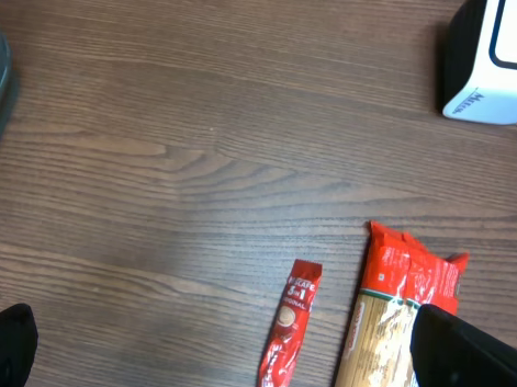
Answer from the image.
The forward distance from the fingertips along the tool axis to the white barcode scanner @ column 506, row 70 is 0.270 m.
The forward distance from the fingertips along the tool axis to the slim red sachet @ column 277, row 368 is 0.139 m.
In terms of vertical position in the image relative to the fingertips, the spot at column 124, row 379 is further down.
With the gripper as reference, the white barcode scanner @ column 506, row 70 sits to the right.
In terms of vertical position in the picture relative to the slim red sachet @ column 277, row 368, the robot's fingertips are further up.
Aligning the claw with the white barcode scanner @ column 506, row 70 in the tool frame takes 0.261 m right and 0.036 m up.
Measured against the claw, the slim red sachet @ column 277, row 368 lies right.
